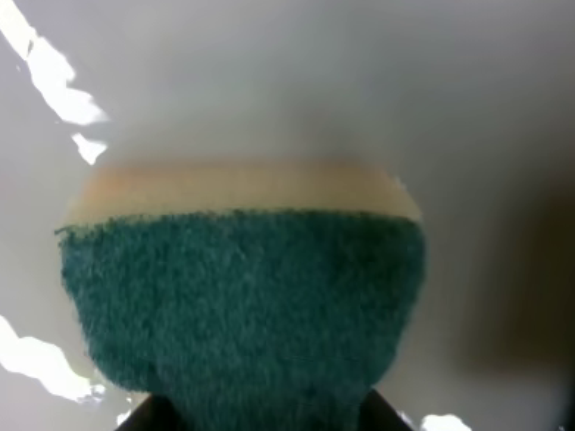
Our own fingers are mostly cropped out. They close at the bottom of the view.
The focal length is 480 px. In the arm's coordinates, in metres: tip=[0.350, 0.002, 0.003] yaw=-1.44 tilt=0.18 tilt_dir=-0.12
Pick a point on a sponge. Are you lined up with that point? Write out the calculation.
Sponge: pixel (241, 272)
Where the gripper would land: (261, 414)
Gap right in the picture: about -0.003 m
Gap up in the picture: about 0.035 m
Picture right, in the arm's axes = (cos(yaw), sin(yaw)) = (cos(-1.44), sin(-1.44)) = (0.130, -0.991)
Picture up, in the arm's axes = (-sin(yaw), cos(yaw)) = (0.991, 0.130)
Move = gap right * picture right + gap up * picture up = -0.003 * (0.130, -0.991) + 0.035 * (0.991, 0.130) = (0.034, 0.008) m
New position = tip + move = (0.350, 0.002) + (0.034, 0.008) = (0.384, 0.010) m
Length of the move = sqrt(0.034^2 + 0.008^2) = 0.035 m
Lined up (within 0.02 m)? 0.035 >= 0.02, so no
